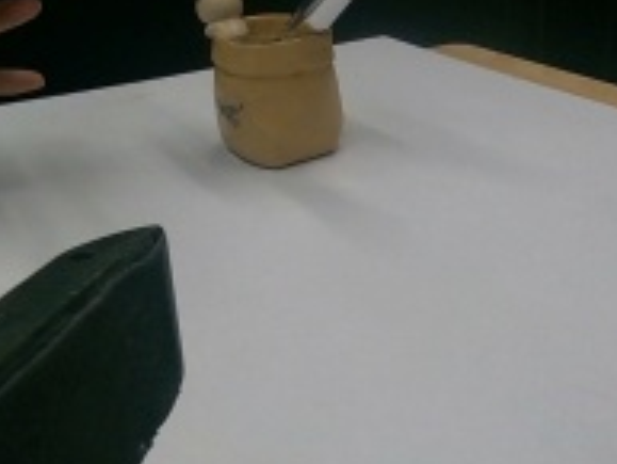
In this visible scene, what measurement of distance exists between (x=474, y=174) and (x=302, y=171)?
10.4 centimetres

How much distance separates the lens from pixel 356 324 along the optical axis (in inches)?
11.20

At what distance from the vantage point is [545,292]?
28.7 cm

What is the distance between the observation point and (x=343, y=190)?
39.8 cm

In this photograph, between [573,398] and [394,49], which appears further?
[394,49]

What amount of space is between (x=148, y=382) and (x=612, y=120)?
1.480ft

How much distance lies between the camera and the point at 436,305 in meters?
0.289

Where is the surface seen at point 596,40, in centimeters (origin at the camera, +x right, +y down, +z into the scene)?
(66.8, -44.9, 151.5)

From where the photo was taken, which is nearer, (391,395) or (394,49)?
(391,395)

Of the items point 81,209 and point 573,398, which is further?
point 81,209

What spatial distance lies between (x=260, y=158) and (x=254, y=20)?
0.302ft

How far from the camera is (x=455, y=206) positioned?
0.366m

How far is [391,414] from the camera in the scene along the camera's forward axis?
0.237 m

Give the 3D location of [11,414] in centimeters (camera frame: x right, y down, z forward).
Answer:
(-2.4, 1.5, 6.5)

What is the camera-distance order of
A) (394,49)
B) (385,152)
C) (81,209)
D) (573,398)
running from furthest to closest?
(394,49)
(385,152)
(81,209)
(573,398)

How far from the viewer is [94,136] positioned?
0.507m

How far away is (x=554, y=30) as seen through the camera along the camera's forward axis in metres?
1.512

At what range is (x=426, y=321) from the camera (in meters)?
0.280

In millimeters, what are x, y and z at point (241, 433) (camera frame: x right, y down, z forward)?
(-20, 66, 240)

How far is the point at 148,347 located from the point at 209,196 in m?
0.323

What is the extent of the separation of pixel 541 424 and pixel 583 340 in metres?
0.049

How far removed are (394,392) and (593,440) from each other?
0.070m

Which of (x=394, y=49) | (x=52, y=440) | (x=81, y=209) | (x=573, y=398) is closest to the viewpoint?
(x=52, y=440)
